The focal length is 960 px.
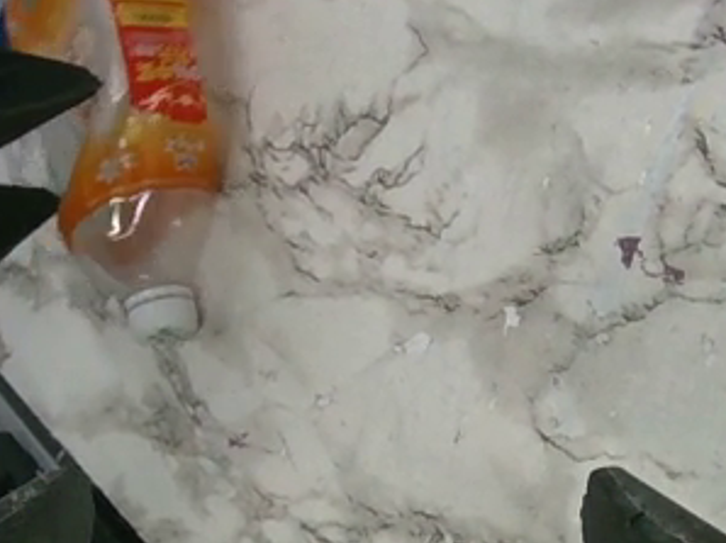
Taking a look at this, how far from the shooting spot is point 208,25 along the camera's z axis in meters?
0.47

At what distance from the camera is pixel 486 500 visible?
0.30 m

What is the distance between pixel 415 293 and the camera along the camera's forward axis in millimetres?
340

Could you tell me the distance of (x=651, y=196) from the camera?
27.5 centimetres

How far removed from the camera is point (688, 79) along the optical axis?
0.27 metres

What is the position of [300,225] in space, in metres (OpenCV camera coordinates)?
(-0.025, -0.018, 0.395)

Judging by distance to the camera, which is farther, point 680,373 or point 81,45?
point 81,45

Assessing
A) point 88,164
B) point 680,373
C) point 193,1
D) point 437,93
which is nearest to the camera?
point 680,373

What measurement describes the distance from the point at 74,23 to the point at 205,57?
6.2cm

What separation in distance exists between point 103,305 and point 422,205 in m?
0.24

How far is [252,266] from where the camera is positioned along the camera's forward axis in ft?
1.37

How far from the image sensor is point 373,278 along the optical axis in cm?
35.7

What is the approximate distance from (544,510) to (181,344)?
0.726ft

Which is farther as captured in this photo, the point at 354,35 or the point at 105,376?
the point at 105,376

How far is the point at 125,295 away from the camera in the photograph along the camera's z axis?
0.49 metres

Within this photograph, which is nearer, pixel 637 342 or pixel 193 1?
pixel 637 342

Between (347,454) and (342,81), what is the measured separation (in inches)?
5.81

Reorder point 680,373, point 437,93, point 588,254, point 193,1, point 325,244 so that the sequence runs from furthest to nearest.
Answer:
point 193,1 → point 325,244 → point 437,93 → point 588,254 → point 680,373

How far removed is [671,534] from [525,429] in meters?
0.19

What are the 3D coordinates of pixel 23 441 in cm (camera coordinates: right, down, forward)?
(-20.5, 10.3, 56.8)

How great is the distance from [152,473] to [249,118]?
174 millimetres

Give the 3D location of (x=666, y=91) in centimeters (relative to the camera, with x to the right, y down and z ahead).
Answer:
(8.6, -5.1, 27.7)

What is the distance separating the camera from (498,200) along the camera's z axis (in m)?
0.32
